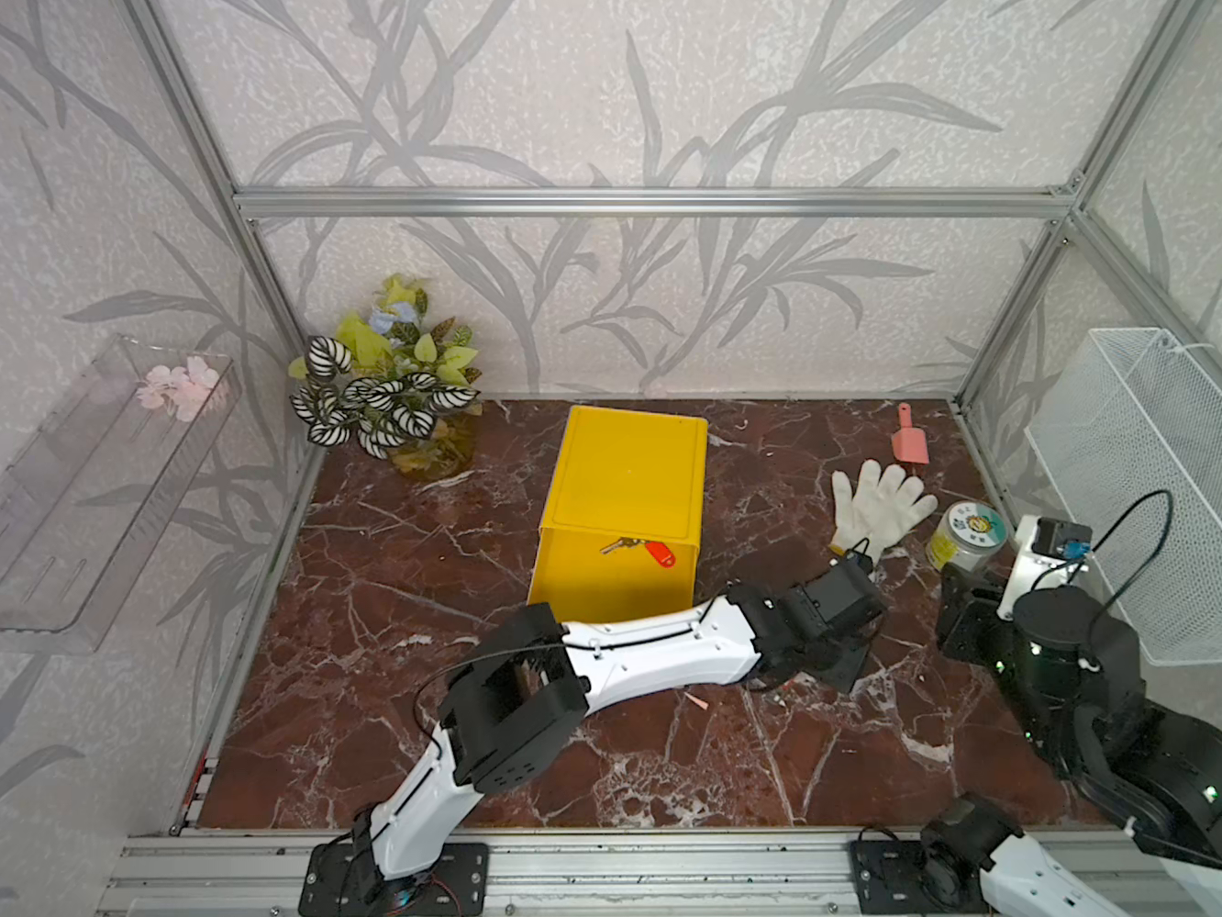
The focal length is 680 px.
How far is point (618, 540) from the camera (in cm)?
85.0
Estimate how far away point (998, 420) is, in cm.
120.0
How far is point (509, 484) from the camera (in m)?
1.112
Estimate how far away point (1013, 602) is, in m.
0.486
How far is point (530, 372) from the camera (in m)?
1.232
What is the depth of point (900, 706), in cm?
88.3
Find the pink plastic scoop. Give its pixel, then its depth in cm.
(911, 447), 113.2 cm
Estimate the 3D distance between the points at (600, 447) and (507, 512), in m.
0.275
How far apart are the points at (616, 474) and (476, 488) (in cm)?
35.2
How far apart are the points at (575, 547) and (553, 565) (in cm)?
3.6
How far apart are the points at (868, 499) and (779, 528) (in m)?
0.156
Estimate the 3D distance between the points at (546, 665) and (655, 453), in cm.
38.4
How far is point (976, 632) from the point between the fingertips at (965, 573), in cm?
10.4
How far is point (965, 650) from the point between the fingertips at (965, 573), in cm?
10.6
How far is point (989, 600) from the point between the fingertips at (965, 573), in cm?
10.6
